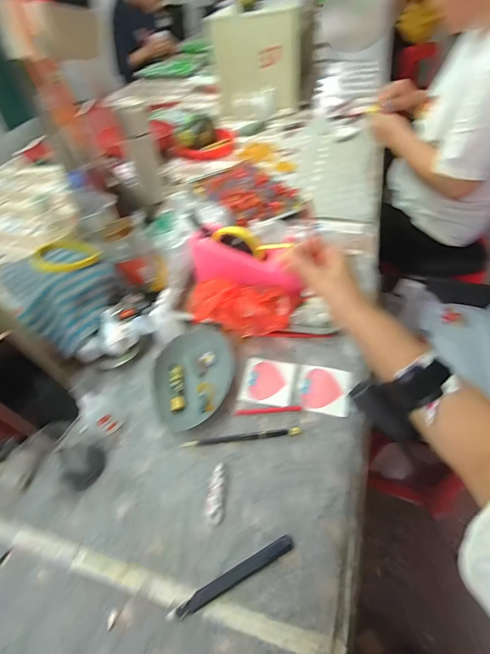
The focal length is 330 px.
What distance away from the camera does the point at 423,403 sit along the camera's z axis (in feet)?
1.097

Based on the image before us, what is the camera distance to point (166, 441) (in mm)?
456

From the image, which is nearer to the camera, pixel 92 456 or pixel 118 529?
pixel 118 529

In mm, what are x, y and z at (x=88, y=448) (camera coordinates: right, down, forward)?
(-217, 168, 456)

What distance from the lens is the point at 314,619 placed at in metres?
0.330

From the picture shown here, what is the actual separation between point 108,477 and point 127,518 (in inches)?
2.40

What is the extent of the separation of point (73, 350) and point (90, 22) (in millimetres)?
513

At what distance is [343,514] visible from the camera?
0.386 m

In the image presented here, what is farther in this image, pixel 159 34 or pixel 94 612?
pixel 159 34

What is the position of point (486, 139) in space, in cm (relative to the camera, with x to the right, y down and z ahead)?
(49.4, -38.3, 67.8)

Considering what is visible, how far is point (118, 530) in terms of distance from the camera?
400mm

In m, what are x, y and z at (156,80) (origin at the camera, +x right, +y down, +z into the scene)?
(-0.412, -1.142, 1.542)

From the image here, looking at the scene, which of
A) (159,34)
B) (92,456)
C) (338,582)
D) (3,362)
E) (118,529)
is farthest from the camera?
(159,34)

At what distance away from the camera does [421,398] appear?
335mm

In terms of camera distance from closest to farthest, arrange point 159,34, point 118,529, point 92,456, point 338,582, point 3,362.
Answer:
point 338,582, point 118,529, point 92,456, point 3,362, point 159,34

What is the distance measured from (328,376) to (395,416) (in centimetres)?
14.2

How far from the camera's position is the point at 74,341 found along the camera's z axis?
0.520 meters

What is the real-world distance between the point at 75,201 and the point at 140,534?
0.566m

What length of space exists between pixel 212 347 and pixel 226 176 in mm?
503

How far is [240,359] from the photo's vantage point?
533mm

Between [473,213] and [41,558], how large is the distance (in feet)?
3.669

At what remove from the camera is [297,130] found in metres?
1.087
